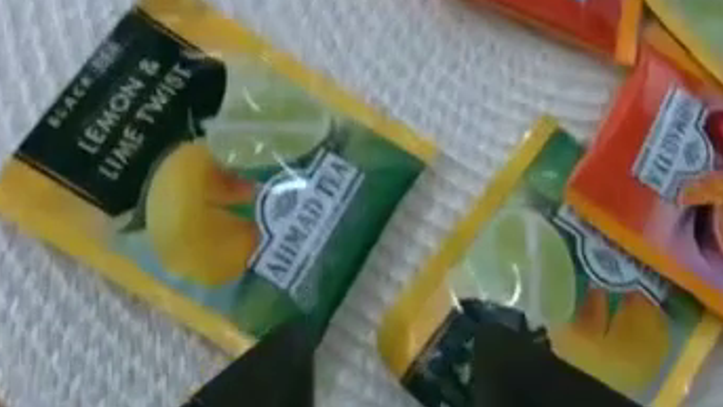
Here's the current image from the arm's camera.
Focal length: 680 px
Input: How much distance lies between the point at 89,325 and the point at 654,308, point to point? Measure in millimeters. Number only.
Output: 132
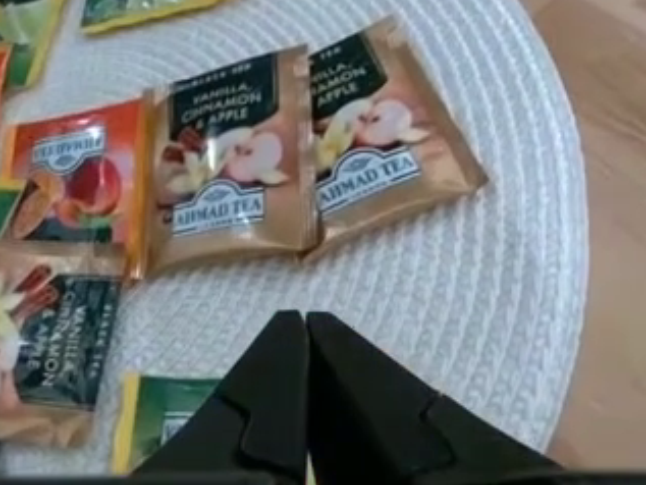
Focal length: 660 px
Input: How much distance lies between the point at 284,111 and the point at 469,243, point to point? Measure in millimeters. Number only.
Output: 77
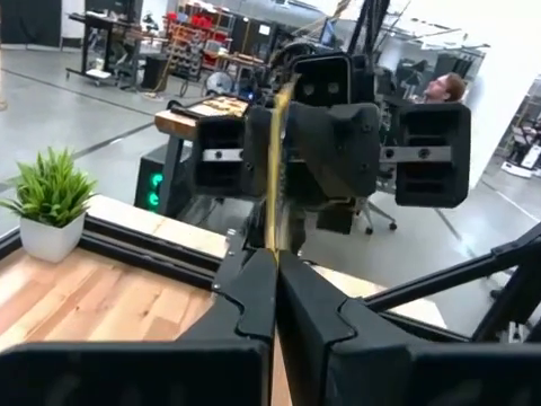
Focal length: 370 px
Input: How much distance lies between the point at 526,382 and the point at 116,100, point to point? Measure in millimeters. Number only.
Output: 5348
